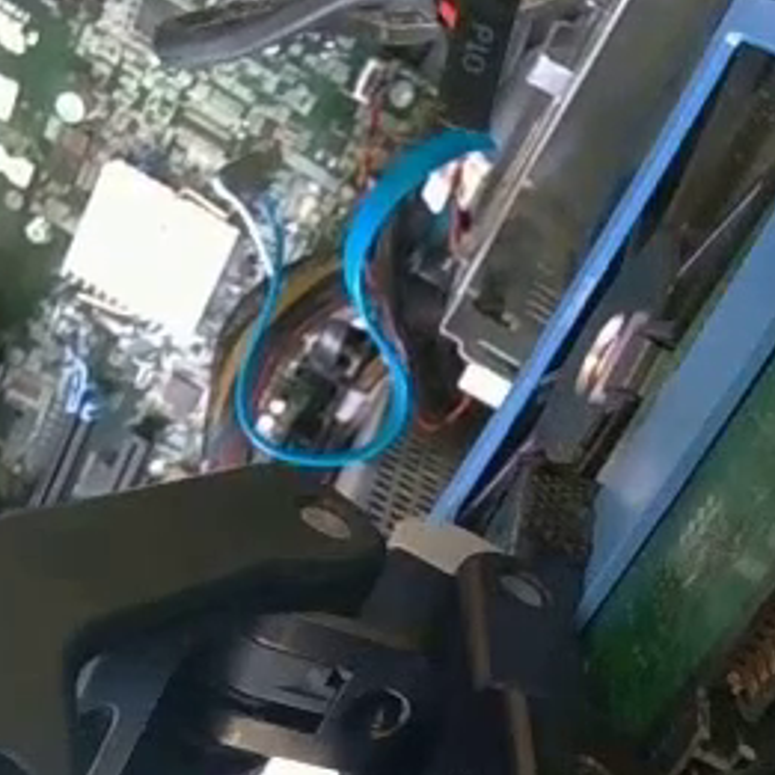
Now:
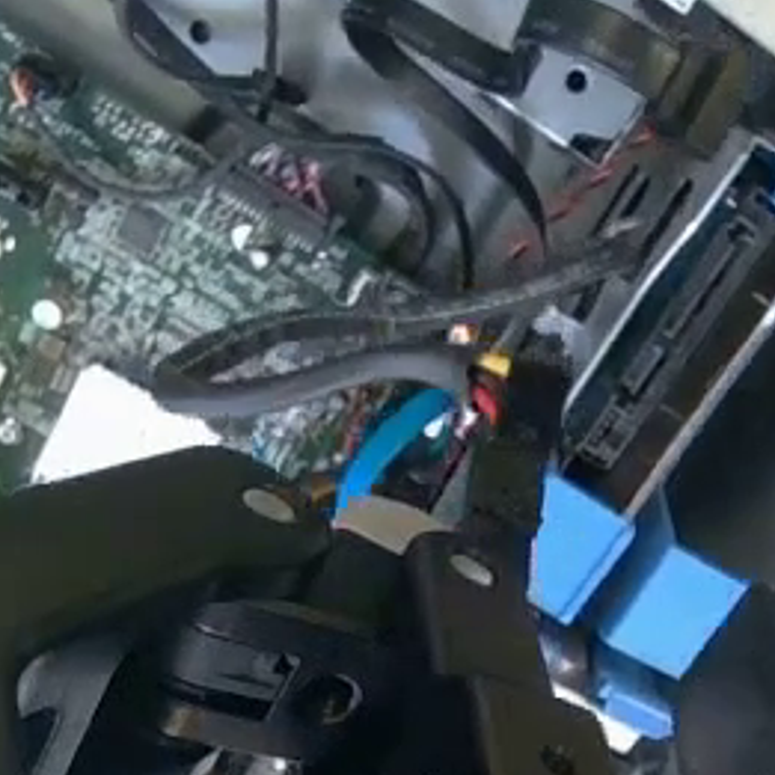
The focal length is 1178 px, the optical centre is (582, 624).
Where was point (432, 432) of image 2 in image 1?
[434, 193]
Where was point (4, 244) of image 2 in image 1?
[27, 39]
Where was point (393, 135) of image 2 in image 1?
out of view
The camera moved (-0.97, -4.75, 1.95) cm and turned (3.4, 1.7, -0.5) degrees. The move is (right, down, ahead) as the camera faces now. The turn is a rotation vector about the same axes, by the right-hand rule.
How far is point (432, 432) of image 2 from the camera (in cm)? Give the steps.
Match in image 1: (434, 193)
Lens distortion: small
With the camera's turn undone = (434, 193) rotated by (-3.4, -1.7, 0.5) degrees = (405, 268)
Shift in y = 268 - 432 = -164 px
Pixels from centre = 268 - 624 = -356 px
Depth = (focal length × move down - pixels from centre × move ahead) / shift = (1178 × (-4.75) - (-356) × 1.95) / (-164) = (-5595.5 - (-694.2)) / (-164) = -4901.3 / (-164) = 29.9 cm
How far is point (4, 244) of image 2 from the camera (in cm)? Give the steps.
Match in image 1: (27, 39)
Lens distortion: too large to triangulate
Depth by eye ≈ 33.5 cm
